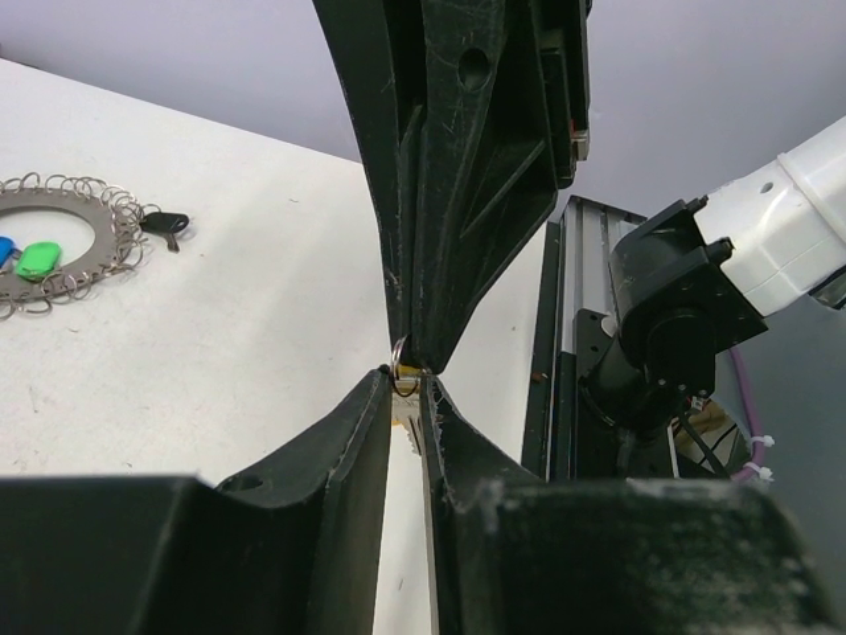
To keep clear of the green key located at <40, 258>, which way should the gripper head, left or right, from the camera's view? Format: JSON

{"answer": "right"}

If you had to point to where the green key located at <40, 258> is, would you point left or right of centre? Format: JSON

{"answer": "left"}

